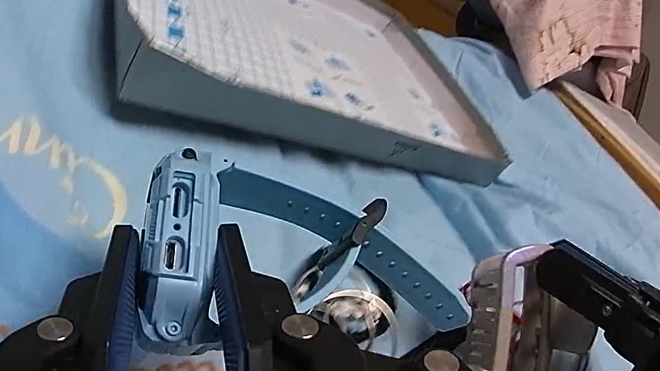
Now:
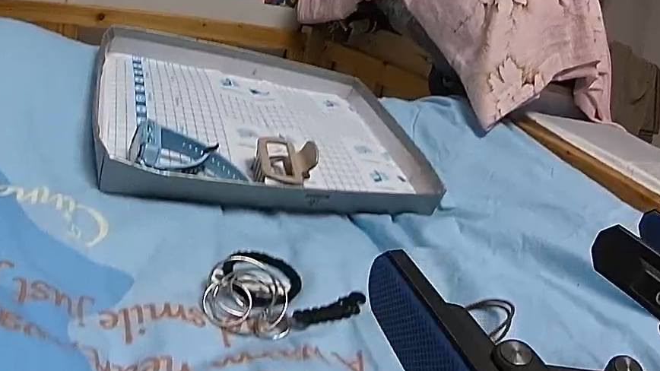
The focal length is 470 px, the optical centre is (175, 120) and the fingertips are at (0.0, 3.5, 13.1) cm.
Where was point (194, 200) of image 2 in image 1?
[246, 133]
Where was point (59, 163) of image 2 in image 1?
[54, 67]
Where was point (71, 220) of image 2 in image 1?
[74, 191]
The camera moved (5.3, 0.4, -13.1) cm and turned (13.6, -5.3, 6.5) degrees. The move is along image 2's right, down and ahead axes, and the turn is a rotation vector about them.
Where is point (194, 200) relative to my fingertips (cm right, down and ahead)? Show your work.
In image 1: (246, 133)
Lens distortion: small
Corrected for the turn = (246, 133) rotated by (-13.6, 5.3, -6.5) degrees = (302, 237)
Disparity in x = 302 - 194 = 108 px
Pixels from centre = 302 - 175 = 127 px
Depth = (focal length * move right - pixels from centre * move ahead) / disparity = (470 * 5.3 - 127 * (-13.1)) / 108 = (2491 - (-1663.7)) / 108 = 4154.7 / 108 = 38.5 cm
Right of the camera = (x - centre x) * depth / focal length = (194 - 175) * 38.5 / 470 = 1.6 cm
Down from the camera = (y - centre y) * depth / focal length = (200 - 120) * 38.5 / 470 = 6.6 cm
From the fingertips = (right, down, depth) - fingertips = (1.6, 6.6, 38.5) - (0.0, 3.5, 13.1) = (1.6, 3.1, 25.4) cm
Between the fingers? no
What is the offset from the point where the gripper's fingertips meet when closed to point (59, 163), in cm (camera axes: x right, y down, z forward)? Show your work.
In image 1: (54, 67)
Lens distortion: small
Corrected for the turn = (54, 67) rotated by (-13.6, 5.3, -6.5) degrees = (100, 190)
Disparity in x = 100 - 59 = 41 px
Pixels from centre = 100 - 175 = -75 px
Depth = (focal length * move right - pixels from centre * move ahead) / disparity = (470 * 5.3 - (-75) * (-13.1)) / 41 = (2491 - 982.5) / 41 = 1508.5 / 41 = 36.8 cm
Right of the camera: about -9.3 cm
Down from the camera: about 3.4 cm
From the fingertips = (right, down, depth) - fingertips = (-9.3, 3.4, 36.8) - (0.0, 3.5, 13.1) = (-9.3, -0.1, 23.7) cm
Between the fingers? no
